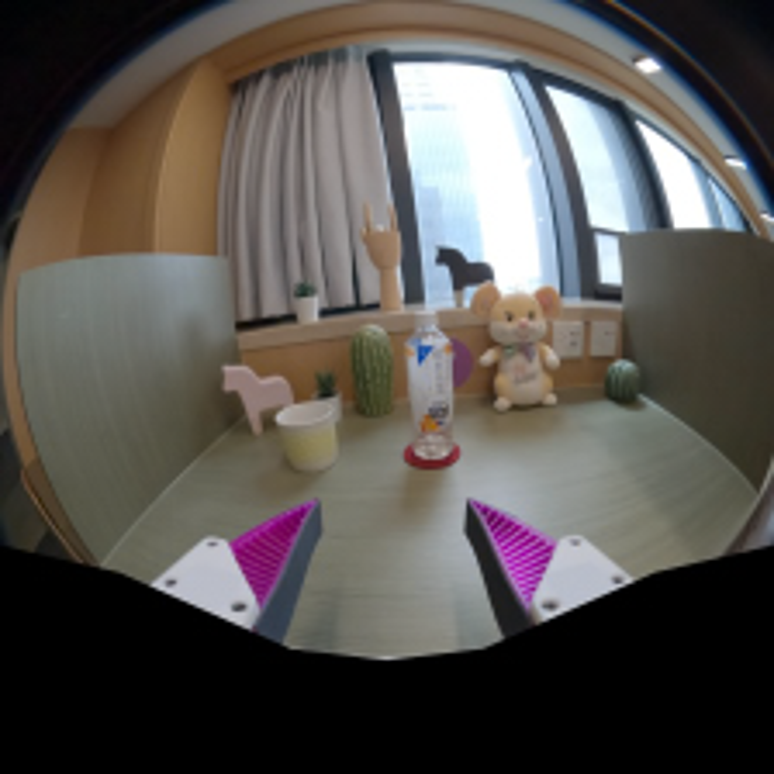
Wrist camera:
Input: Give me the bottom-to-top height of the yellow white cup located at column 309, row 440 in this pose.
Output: 3.4in
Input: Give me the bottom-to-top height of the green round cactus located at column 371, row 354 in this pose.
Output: 6.7in
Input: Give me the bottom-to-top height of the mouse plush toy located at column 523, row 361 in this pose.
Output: 8.8in
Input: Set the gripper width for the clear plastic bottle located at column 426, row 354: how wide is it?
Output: 2.2in
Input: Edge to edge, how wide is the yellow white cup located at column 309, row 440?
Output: 3.1in
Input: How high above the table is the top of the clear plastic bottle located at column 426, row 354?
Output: 8.1in
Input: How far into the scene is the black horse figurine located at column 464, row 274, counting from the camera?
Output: 26.0in
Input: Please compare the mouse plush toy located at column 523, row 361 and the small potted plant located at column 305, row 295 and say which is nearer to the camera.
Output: the mouse plush toy
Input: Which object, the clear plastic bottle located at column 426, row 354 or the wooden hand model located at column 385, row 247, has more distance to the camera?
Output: the wooden hand model
